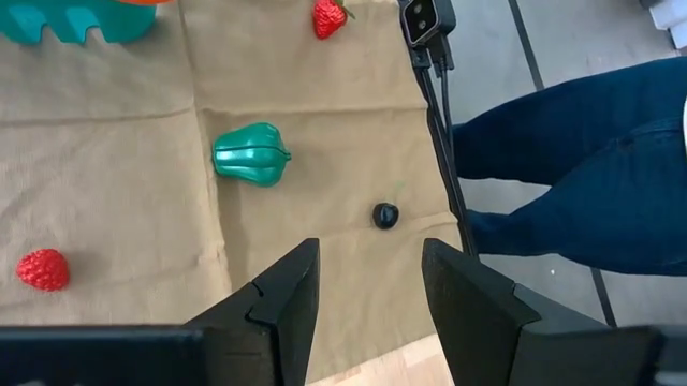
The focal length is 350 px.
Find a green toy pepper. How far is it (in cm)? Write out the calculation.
Position in the image: (251, 156)
Endpoints: (215, 141), (287, 161)
Apparent size = √((287 − 215)² + (161 − 141)²) = 75 px
Physical size ≈ 5.6 cm
Depth = focal length × physical size / apparent size = 350 × 5.6 / 75 = 26.1 cm
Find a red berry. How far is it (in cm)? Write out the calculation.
Position in the image: (41, 267)
Endpoints: (42, 249), (42, 290)
Apparent size = 290 − 249 = 41 px
Physical size ≈ 2.5 cm
Depth = focal length × physical size / apparent size = 350 × 2.5 / 41 = 21.3 cm
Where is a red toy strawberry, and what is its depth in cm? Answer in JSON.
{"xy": [327, 16], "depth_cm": 32.7}
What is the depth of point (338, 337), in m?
0.291
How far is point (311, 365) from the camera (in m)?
0.278
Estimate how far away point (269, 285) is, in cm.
7.3
